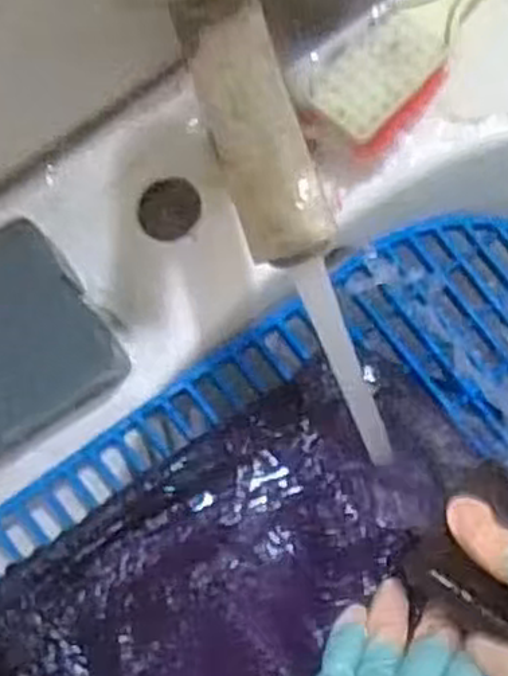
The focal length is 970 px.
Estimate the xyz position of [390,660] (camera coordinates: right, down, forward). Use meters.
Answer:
(0.058, 0.138, 0.400)

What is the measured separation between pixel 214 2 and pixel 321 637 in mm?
254

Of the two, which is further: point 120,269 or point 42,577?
point 120,269

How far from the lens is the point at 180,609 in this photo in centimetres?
41.4

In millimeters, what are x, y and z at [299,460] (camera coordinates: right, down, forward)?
(20, 55, 434)

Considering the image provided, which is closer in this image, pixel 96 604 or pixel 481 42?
pixel 96 604

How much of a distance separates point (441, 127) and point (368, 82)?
0.154 feet

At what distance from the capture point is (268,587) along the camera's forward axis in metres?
0.418

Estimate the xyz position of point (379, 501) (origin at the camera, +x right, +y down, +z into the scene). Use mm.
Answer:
(56, 73, 427)

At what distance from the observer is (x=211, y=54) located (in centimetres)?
35.3

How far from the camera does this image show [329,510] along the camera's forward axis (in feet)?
1.402

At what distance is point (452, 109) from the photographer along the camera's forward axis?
18.22 inches

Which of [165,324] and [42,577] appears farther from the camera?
[165,324]

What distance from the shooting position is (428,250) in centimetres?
48.9

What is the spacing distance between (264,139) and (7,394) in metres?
0.192

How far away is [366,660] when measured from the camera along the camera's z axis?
40.2cm

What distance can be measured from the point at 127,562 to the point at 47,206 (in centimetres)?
17.2

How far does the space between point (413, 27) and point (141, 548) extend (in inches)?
10.10

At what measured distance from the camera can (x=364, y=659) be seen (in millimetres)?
403

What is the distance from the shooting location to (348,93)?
0.436m

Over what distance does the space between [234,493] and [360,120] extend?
0.170 m
